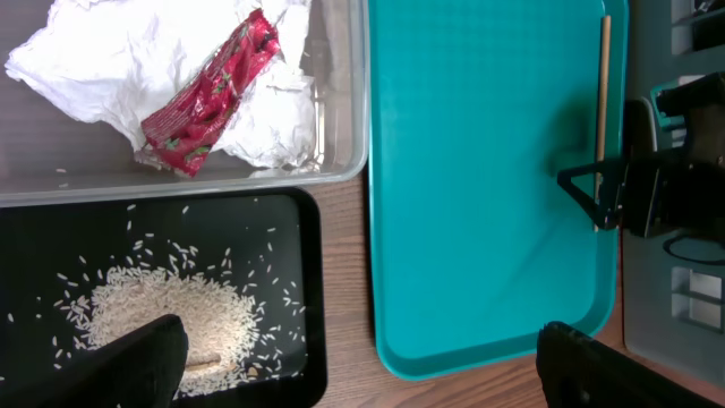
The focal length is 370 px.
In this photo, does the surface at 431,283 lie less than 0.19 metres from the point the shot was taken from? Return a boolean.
false

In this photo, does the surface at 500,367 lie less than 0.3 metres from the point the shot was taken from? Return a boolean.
false

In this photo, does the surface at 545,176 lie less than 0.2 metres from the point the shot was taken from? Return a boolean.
false

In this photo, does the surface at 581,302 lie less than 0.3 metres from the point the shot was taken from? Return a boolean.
false

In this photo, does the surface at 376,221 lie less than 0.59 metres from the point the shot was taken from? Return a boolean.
true

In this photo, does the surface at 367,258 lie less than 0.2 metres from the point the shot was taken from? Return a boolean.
false

